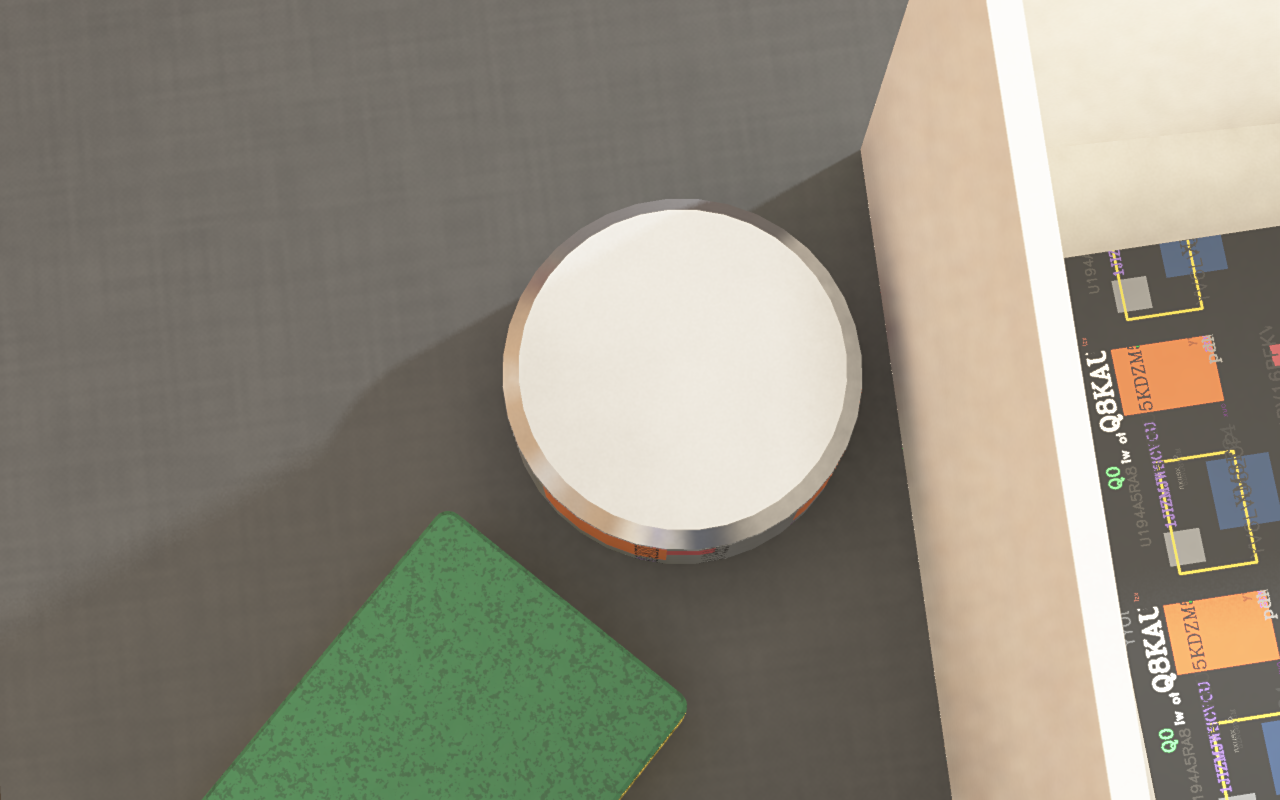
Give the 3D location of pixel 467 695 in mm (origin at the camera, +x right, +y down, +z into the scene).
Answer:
(-40, 68, 473)

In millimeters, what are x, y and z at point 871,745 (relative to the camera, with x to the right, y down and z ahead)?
(56, 84, 499)

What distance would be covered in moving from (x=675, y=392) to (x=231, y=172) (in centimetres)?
13.5

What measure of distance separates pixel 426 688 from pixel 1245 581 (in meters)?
0.194

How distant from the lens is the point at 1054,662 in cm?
36.2

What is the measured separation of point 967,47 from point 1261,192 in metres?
0.176

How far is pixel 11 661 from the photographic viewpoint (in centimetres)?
50.4

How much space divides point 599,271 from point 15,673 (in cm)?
17.3

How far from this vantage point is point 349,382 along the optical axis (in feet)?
1.699

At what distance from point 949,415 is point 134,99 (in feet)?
0.761

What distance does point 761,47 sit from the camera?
1.758 feet

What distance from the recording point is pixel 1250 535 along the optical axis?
491mm

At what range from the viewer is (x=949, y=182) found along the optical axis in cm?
41.2

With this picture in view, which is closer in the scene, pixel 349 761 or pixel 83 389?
pixel 349 761

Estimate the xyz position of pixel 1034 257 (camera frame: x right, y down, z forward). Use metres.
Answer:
(0.067, -0.024, 0.348)

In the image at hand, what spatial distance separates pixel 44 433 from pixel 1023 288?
10.63 inches

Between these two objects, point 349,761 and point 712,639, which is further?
point 712,639

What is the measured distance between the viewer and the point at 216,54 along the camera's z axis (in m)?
0.535

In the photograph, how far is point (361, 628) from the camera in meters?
0.476

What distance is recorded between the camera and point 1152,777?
0.479 meters

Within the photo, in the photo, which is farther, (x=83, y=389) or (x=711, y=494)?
(x=83, y=389)
